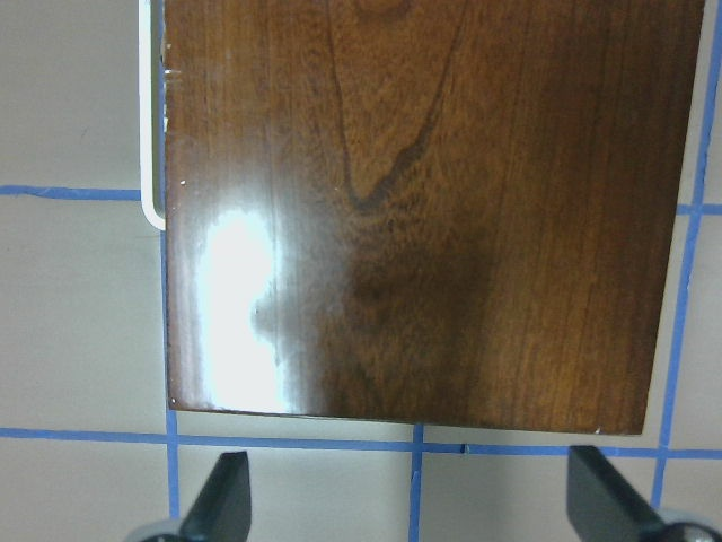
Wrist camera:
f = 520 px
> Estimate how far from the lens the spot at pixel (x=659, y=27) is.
The camera sees the spot at pixel (x=659, y=27) at a depth of 250mm.
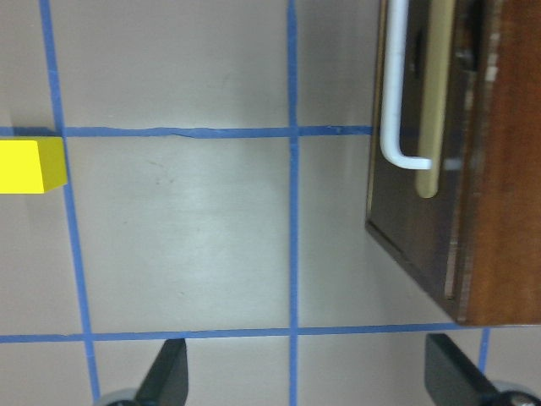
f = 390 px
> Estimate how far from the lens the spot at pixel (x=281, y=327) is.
The camera sees the spot at pixel (x=281, y=327) at a depth of 468mm.
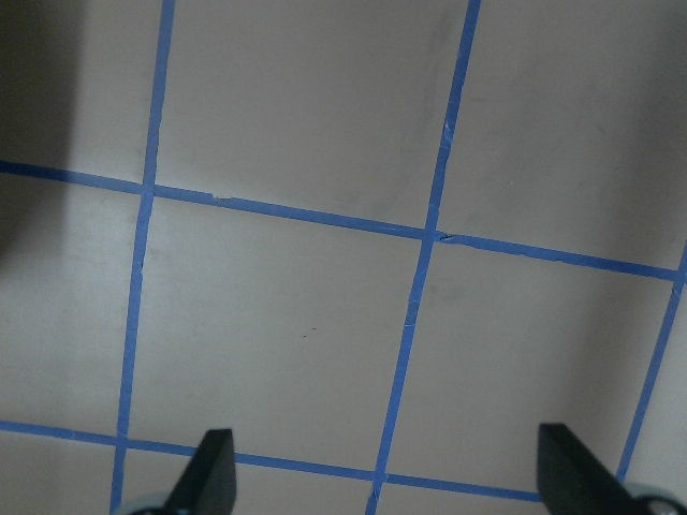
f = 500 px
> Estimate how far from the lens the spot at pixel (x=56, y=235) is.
The camera sees the spot at pixel (x=56, y=235) at a depth of 433mm.
